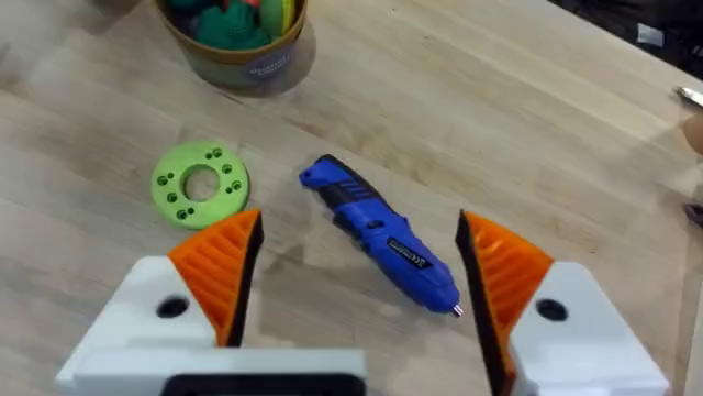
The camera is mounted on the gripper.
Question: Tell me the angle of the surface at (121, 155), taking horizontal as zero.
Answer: about 0°

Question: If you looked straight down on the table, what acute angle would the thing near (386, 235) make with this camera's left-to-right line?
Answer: about 45°

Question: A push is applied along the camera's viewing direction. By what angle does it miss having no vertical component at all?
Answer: about 77°

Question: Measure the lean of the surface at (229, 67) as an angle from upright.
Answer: about 3°

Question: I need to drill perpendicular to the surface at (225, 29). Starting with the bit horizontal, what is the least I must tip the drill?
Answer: about 53°

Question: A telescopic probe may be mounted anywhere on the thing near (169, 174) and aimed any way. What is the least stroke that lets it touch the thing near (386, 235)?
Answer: about 2 inches

